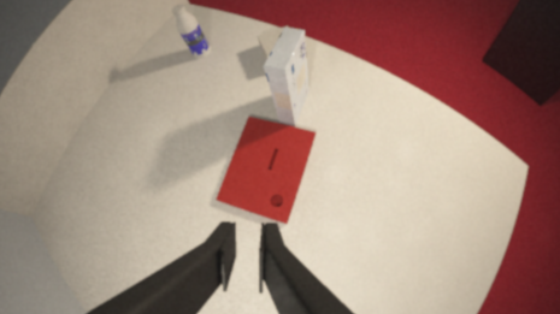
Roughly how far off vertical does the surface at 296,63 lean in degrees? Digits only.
0
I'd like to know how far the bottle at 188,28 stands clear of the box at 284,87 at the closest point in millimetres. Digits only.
257
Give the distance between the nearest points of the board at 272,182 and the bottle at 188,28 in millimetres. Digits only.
239
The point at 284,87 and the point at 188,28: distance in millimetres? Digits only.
314
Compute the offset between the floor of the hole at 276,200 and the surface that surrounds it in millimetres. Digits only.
11
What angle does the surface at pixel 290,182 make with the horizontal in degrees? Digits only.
0
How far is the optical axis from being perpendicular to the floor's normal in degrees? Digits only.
69
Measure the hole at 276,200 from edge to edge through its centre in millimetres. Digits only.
23
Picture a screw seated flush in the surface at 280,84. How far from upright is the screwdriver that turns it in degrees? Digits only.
90
